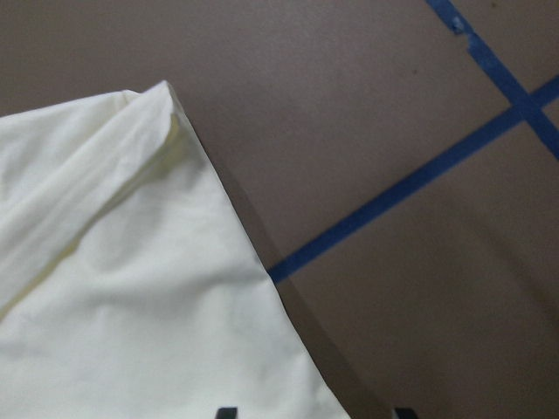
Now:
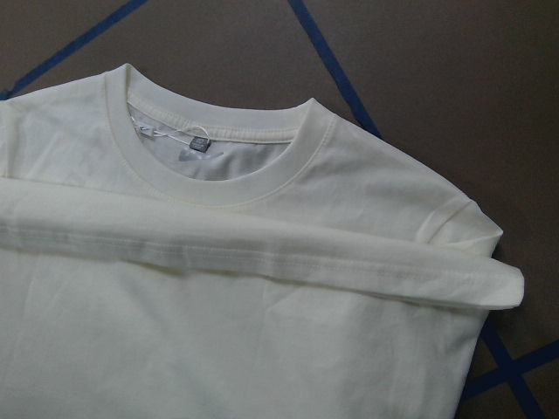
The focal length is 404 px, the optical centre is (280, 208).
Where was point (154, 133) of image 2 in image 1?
out of view
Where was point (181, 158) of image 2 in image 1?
out of view
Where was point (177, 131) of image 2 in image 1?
out of view
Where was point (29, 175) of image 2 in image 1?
out of view
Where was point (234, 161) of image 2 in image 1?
out of view
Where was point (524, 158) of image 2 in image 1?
out of view
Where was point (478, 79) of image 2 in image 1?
out of view
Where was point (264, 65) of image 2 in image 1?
out of view
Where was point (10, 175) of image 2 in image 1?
out of view
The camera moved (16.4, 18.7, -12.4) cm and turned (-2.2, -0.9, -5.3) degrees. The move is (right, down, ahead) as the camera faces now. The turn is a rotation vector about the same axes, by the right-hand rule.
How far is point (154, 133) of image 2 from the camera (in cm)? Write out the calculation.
Same point in image 1: out of view, so can't triangulate
Depth by eye ~ 33.4 cm
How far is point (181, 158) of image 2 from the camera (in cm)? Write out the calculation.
Same point in image 1: out of view, so can't triangulate
Depth by eye ~ 32.8 cm
